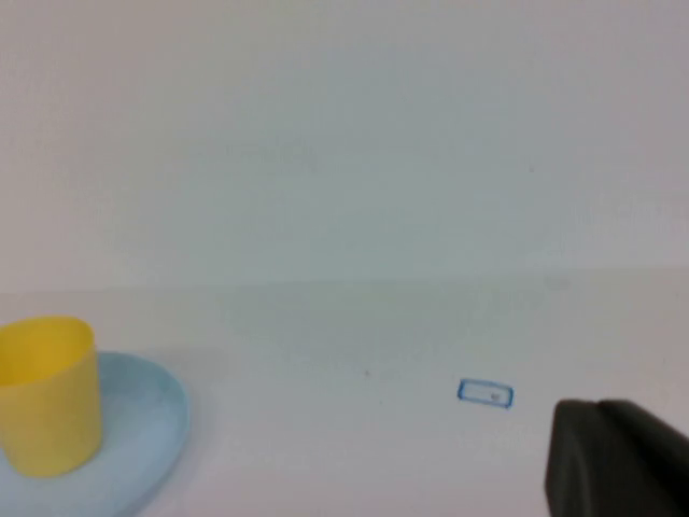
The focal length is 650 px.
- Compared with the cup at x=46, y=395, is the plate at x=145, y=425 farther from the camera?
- Yep
